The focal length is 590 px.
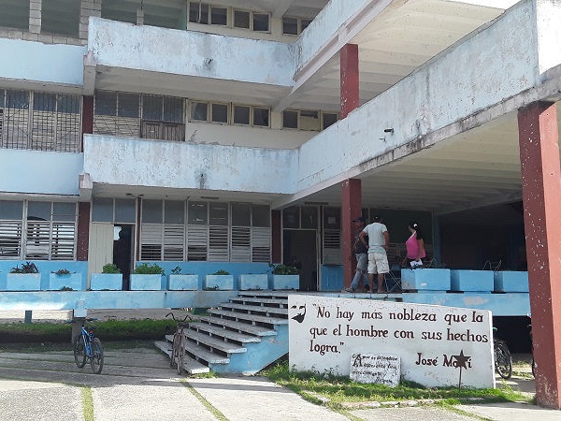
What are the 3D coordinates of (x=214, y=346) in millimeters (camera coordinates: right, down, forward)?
(-1187, 2447, 10628)

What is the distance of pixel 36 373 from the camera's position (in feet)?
33.1

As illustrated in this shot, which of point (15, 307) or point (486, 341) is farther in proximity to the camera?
point (15, 307)

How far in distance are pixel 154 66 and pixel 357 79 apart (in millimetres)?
5686

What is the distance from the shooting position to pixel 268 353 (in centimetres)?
1009

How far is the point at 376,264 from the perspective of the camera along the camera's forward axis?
1145 cm

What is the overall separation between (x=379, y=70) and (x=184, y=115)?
5903 millimetres

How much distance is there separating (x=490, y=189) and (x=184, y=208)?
838 cm

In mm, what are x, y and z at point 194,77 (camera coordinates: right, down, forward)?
(-2340, -3602, 15957)

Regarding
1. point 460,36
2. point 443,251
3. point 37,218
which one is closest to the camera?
point 460,36

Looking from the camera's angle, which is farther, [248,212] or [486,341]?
[248,212]

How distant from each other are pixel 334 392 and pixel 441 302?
3.43 metres

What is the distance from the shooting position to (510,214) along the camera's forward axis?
18.5m

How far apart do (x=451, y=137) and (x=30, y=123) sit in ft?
38.7

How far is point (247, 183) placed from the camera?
15.8m

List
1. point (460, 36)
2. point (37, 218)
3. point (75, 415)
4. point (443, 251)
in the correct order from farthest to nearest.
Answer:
point (443, 251)
point (37, 218)
point (460, 36)
point (75, 415)

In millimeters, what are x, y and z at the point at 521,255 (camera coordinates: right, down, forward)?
(7027, 1325, 17596)

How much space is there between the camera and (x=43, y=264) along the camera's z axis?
1574cm

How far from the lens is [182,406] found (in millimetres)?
7425

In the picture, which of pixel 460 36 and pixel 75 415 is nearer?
pixel 75 415

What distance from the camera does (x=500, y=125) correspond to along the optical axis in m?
9.03

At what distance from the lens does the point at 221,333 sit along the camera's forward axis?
11271 millimetres

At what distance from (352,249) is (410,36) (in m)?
4.69
